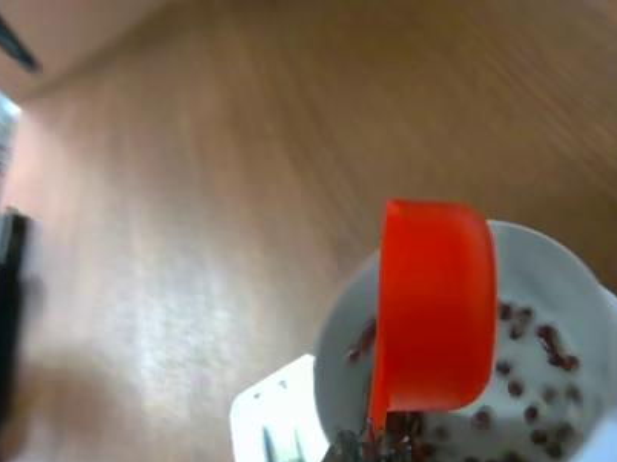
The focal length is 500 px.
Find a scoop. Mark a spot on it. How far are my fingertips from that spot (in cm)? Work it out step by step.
Where the fingertips would meet: at (381, 458), depth ≈ 9.5 cm
Scoop: at (436, 309), depth ≈ 9.6 cm
Ahead = object depth − fingertip depth = 9.6 − 9.5 = 0.1 cm
Right of the fingertips ≈ 1.1 cm
Down from the fingertips ≈ -2.8 cm
Total distance = √(ahead² + right² + down²) = √(0.1² + 1.1² + (-2.8)²) = 3.0 cm
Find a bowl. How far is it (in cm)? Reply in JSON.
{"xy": [498, 444], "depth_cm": 20.9}
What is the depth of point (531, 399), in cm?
21.4
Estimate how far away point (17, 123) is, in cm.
75.9
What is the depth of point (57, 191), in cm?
58.4
